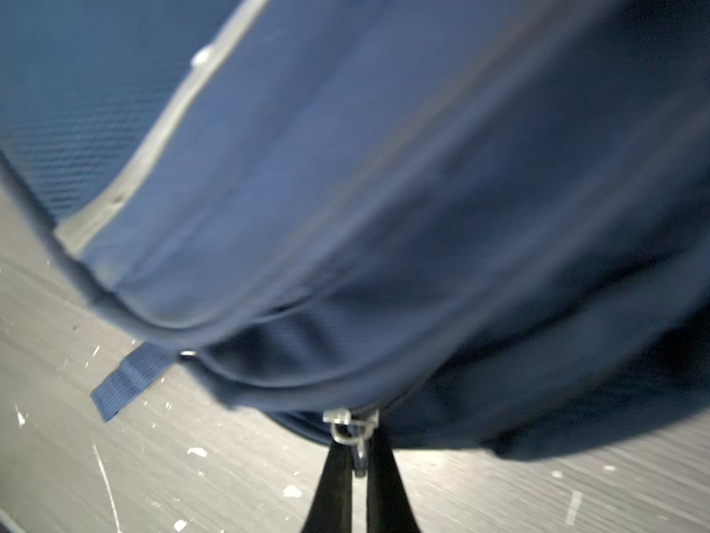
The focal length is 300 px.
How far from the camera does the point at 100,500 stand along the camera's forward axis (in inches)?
10.19

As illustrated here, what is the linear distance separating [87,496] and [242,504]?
16.8cm

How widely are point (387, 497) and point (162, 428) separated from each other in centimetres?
23.0

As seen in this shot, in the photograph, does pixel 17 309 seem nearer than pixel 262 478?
No

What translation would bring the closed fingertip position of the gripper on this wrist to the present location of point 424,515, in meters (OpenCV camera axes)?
(0.034, 0.076, 0.066)

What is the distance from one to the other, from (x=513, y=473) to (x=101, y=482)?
319mm

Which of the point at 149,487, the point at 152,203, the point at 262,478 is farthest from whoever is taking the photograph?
the point at 149,487

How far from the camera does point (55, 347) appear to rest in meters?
0.265

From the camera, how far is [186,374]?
0.709ft

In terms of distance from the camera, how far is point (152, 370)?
0.740 ft

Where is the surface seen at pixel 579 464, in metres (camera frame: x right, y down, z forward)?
(0.104, 0.085, 0.133)

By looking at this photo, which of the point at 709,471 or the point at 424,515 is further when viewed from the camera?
the point at 424,515

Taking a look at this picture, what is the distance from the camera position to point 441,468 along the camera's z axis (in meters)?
0.156

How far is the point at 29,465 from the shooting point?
11.45 inches

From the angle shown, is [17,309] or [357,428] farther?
[17,309]

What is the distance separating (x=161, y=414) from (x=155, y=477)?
4.9cm

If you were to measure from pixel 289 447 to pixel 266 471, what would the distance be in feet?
0.087

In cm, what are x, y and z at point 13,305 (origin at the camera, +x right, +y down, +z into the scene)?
(-30.9, 3.3, 28.2)

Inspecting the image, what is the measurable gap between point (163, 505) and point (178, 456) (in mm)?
45

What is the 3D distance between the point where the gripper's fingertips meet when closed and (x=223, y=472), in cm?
17.0

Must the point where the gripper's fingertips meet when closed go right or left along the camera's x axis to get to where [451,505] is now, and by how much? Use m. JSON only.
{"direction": "right", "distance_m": 0.047}

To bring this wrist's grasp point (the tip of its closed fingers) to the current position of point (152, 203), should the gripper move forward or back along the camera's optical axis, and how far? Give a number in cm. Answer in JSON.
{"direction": "back", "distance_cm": 2.9}

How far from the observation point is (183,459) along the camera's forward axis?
22.2 centimetres

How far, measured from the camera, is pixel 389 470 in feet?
0.238

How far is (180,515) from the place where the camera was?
0.227 metres

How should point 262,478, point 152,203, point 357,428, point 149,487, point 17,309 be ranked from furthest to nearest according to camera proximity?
point 17,309 → point 149,487 → point 262,478 → point 357,428 → point 152,203

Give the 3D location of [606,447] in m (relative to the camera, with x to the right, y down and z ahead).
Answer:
(0.113, 0.076, 0.128)
